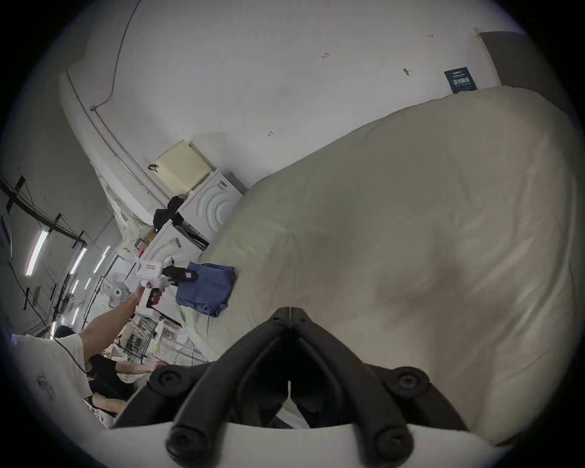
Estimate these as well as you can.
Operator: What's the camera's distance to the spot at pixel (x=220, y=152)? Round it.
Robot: about 1.40 meters
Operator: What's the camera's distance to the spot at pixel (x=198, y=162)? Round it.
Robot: about 1.41 meters
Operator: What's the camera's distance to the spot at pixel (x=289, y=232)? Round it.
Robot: about 0.48 meters
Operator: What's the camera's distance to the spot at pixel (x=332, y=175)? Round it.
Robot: about 0.56 meters
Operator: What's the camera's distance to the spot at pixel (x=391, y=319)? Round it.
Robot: about 0.18 meters
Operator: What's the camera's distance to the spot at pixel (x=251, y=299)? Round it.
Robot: about 0.40 meters
